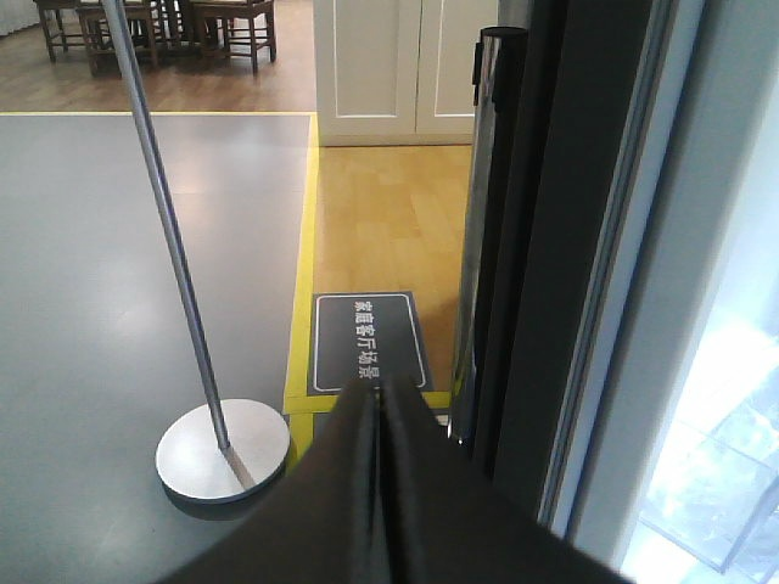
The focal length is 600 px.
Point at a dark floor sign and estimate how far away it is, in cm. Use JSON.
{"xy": [366, 335], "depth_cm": 170.4}
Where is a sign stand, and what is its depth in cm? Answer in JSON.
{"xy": [203, 469], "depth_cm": 124.8}
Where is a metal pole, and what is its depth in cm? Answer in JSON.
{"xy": [163, 200], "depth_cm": 98.5}
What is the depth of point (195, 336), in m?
1.127
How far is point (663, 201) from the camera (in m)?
0.277
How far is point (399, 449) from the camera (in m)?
0.090
